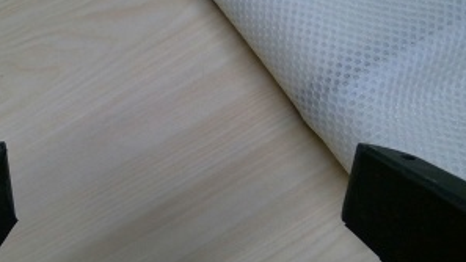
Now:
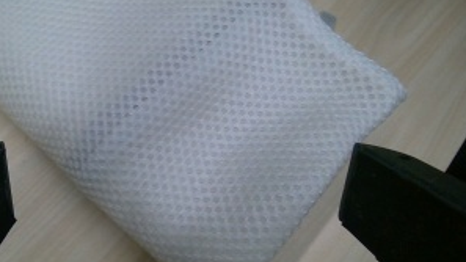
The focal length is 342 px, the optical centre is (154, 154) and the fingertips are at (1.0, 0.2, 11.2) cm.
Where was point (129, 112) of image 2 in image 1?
[386, 57]
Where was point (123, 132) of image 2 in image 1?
[369, 77]
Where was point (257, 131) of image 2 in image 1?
out of view
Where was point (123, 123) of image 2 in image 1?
[376, 66]
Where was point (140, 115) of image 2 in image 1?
[396, 62]
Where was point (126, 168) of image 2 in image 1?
[363, 110]
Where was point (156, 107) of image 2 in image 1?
[412, 59]
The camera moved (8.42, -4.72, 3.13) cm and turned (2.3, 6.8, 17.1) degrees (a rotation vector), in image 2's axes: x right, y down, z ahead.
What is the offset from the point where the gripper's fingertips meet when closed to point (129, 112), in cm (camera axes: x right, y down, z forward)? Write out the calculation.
Same point in image 1: (386, 57)
Lens distortion: small
With the camera's turn undone = (386, 57) rotated by (-2.3, -6.8, -17.1) degrees = (296, 24)
Shift in x = 296 - 129 = 167 px
Pixels from centre = 296 - 154 = 142 px
Depth = (focal length · move right - pixels from centre · move ahead) / shift = (342 · 8.42 - 142 · 3.13) / 167 = (2879.64 - 444.46) / 167 = 2435.18 / 167 = 14.6 cm
Right of the camera = (x - centre x) · depth / focal length = (129 - 154) · 14.6 / 342 = -1.1 cm
Down from the camera = (y - centre y) · depth / focal length = (112 - 154) · 14.6 / 342 = -1.8 cm
Offset = (right, down, depth) - fingertips = (-1.1, -1.8, 14.6) - (1.0, 0.2, 11.2) = (-2.1, -2.0, 3.4) cm
If I closed now, would that point be between the fingertips? no
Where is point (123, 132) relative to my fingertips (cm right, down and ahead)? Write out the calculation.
Same point in image 1: (369, 77)
Lens distortion: small
With the camera's turn undone = (369, 77) rotated by (-2.3, -6.8, -17.1) degrees = (287, 45)
Shift in x = 287 - 123 = 164 px
Pixels from centre = 287 - 154 = 133 px
Depth = (focal length · move right - pixels from centre · move ahead) / shift = (342 · 8.42 - 133 · 3.13) / 164 = (2879.64 - 416.29) / 164 = 2463.35 / 164 = 15.0 cm
Right of the camera = (x - centre x) · depth / focal length = (123 - 154) · 15.0 / 342 = -1.4 cm
Down from the camera = (y - centre y) · depth / focal length = (132 - 154) · 15.0 / 342 = -1.0 cm
Offset = (right, down, depth) - fingertips = (-1.4, -1.0, 15.0) - (1.0, 0.2, 11.2) = (-2.4, -1.2, 3.8) cm
If I closed now, would that point be between the fingertips? no
